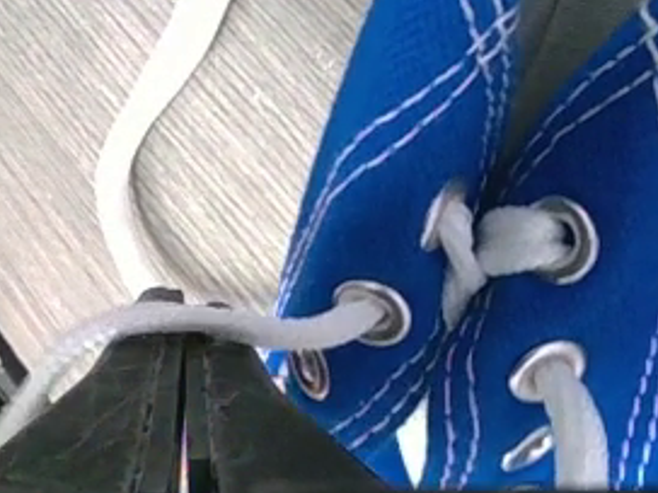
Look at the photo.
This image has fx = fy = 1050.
**Is the point at <424, 216> nearer the camera than the point at <59, 25>, or is it the reverse?
[a] the point at <424, 216>
[b] the point at <59, 25>**
a

**Is the point at <243, 27> nearer the camera than the point at <114, 158>, or is it the reverse?
[a] the point at <114, 158>
[b] the point at <243, 27>**
b

**If you measured straight from the point at <501, 453> to the point at <114, 158> with a ruler, what would you get?
[a] 0.150 metres
[b] 0.076 metres
[c] 0.588 metres
[d] 0.297 metres**
a

**Camera distance of the point at <649, 409>?
[a] 0.502 metres
[b] 0.131 metres
[c] 0.257 metres**
b

**Report the depth value at the point at <388, 180>.
[a] 0.056 metres
[b] 0.028 metres
[c] 0.113 metres
[d] 0.226 metres**
c

**Checking: how far is the point at <649, 409> from the point at <243, 27>?
[a] 0.064 metres
[b] 0.116 metres
[c] 0.209 metres**
b

